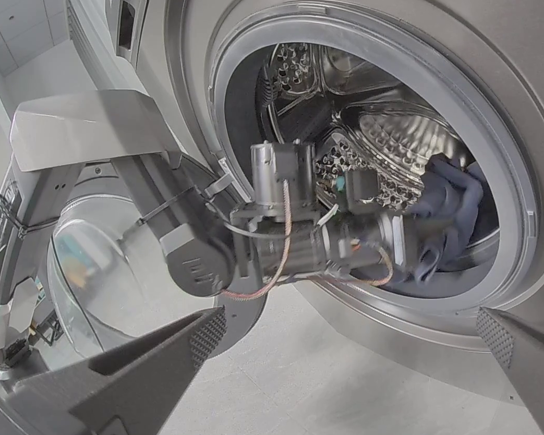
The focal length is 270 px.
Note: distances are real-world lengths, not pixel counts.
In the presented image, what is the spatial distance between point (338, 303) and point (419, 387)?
25.9 centimetres

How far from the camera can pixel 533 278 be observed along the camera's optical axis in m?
0.125

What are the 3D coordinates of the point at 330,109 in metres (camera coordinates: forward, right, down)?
(0.531, 0.117, -0.228)

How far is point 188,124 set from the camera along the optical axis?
1.180 feet

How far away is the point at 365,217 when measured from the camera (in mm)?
231

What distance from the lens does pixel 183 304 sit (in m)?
0.471

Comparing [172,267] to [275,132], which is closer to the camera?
[172,267]

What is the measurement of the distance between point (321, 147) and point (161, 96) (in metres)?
0.327

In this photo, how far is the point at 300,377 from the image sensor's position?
2.126 ft

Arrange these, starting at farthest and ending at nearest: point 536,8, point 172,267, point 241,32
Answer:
point 172,267
point 241,32
point 536,8

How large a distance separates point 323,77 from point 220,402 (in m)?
0.892

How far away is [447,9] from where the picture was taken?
72 mm

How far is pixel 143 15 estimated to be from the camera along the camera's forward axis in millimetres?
236

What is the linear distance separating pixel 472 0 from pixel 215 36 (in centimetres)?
19.6

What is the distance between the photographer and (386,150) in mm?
513

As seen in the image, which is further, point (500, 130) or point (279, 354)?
point (279, 354)

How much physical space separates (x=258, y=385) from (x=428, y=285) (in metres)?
0.623

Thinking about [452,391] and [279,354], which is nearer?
[452,391]

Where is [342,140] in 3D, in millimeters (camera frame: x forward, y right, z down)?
(551, 149, -165)

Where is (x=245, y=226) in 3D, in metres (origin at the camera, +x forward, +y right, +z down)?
(0.239, -0.023, 0.008)

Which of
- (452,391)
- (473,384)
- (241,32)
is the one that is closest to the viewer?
(241,32)

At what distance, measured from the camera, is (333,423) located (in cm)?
50.6

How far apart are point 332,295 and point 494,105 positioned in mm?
390
